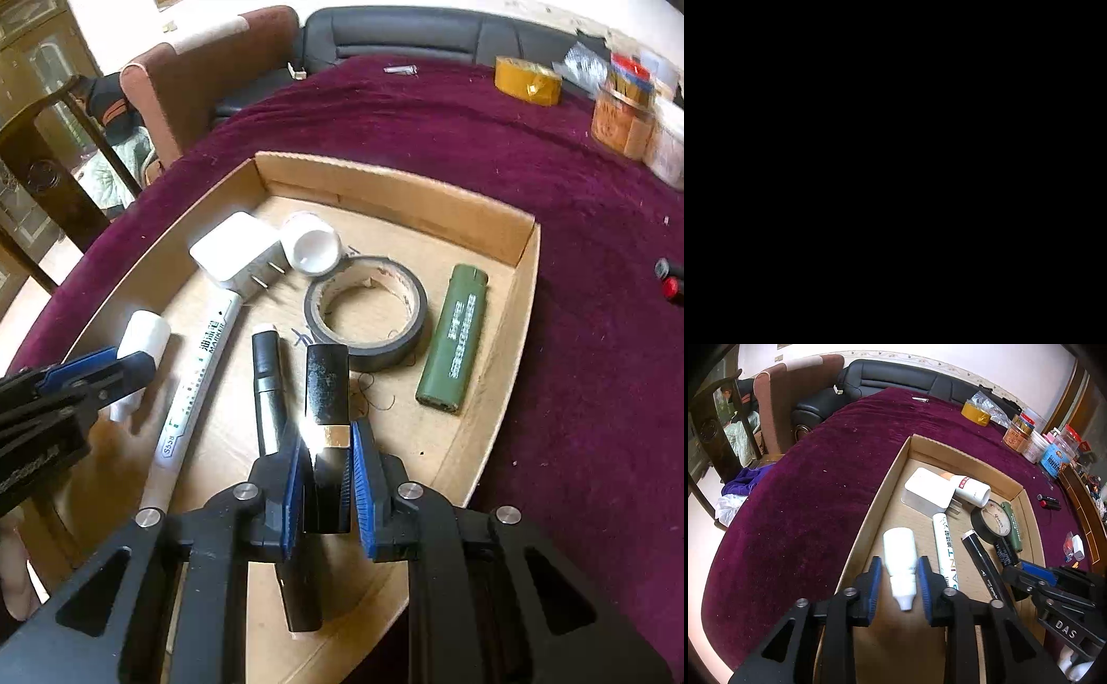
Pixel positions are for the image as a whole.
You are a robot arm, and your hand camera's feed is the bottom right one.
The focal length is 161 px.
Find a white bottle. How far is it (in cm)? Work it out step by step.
Position in the image: (900, 553)
Opposite edges: (887, 570), (916, 568)
Span in the image = sqrt((916 - 887)**2 + (570 - 568)**2) = 29 px
True span ~ 2.1 cm
Distance = focal length * true span / span in the image = 161 * 2.1 / 29 = 11.7 cm
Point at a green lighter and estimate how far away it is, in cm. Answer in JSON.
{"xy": [1014, 527], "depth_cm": 17.9}
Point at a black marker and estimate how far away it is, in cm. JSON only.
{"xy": [981, 564], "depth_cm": 13.9}
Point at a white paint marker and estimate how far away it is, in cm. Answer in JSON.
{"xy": [946, 545], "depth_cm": 14.0}
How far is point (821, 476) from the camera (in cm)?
17.2
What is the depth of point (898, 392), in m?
0.439
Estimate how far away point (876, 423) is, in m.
0.265
